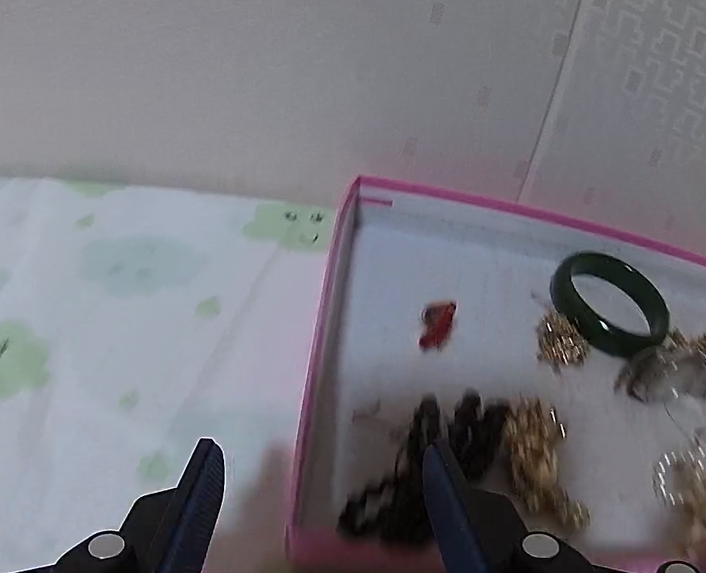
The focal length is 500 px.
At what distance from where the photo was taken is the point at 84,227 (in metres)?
0.240

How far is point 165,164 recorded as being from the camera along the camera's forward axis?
27.5cm

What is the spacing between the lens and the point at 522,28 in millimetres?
211

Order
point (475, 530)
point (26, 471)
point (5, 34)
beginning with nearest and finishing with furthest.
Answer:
1. point (475, 530)
2. point (26, 471)
3. point (5, 34)

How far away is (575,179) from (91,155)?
0.289 m

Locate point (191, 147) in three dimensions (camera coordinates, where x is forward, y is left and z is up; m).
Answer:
(0.268, 0.092, 0.082)

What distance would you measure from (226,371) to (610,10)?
0.247 m

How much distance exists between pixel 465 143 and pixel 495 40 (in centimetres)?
6.0

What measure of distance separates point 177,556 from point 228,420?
9.4 cm

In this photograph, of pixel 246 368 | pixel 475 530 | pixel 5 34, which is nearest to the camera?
pixel 475 530

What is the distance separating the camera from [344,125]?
10.02 inches

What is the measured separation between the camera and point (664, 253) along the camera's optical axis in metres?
0.255

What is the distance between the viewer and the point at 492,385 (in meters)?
0.195

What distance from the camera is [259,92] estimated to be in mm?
245

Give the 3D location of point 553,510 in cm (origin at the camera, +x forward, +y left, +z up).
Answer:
(15.3, -7.3, -7.8)

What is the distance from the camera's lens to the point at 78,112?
0.832ft

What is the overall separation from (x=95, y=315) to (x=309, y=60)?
160 mm

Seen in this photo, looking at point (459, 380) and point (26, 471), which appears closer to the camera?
point (26, 471)

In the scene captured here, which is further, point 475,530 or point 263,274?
point 263,274

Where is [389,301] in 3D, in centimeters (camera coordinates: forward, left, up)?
(22.5, -1.6, -0.7)

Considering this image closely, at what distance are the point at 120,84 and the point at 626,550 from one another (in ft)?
1.078

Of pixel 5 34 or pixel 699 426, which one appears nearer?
pixel 699 426

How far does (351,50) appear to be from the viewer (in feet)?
0.747
